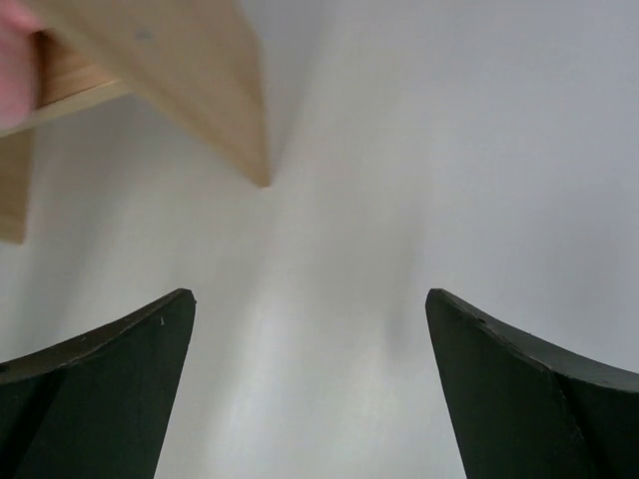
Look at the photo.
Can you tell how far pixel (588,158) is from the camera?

0.353 m.

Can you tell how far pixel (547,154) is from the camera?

0.364 m.

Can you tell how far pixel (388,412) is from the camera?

0.360 m.

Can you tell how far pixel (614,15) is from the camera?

0.373 m.

